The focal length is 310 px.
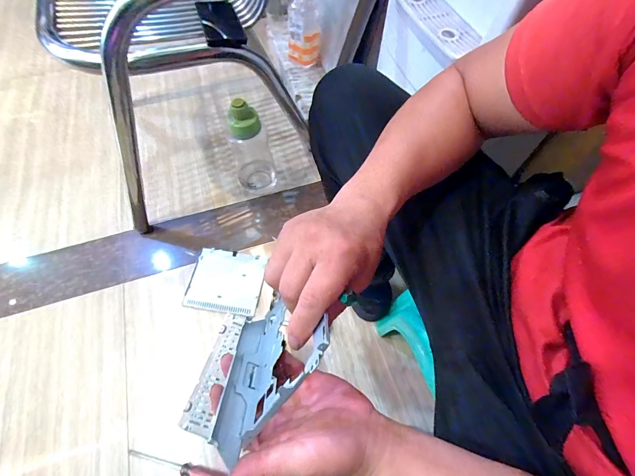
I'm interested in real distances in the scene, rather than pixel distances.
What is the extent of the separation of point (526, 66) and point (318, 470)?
356 mm

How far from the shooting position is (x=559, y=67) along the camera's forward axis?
0.23 meters

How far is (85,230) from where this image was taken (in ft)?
3.12

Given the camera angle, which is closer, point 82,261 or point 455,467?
point 455,467

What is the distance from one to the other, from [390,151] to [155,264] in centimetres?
70.3

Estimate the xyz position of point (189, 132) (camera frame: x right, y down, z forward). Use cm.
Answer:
(-41.5, -34.1, 100.6)

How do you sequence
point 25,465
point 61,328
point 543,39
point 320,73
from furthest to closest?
point 320,73, point 61,328, point 25,465, point 543,39

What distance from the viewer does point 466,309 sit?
358 millimetres

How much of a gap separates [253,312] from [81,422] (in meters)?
0.42

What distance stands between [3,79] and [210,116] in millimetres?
722

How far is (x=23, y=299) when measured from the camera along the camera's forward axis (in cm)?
76.6

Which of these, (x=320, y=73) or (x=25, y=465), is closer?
(x=25, y=465)

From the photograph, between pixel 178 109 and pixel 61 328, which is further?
pixel 178 109

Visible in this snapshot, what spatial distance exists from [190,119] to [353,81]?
0.76 m

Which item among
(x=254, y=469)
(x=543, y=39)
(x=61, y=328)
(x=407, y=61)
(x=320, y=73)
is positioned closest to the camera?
(x=254, y=469)

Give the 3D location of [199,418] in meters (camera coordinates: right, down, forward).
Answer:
(-0.178, 0.272, 0.470)

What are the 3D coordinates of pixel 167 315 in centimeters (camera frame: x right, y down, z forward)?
(-37.0, 19.1, 77.0)

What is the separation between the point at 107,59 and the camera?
520 millimetres

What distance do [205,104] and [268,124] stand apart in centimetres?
24.1

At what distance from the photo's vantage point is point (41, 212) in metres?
0.95

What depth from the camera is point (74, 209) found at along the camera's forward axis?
967 millimetres

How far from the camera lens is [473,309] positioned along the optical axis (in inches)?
13.95

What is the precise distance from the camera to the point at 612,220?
0.703 ft
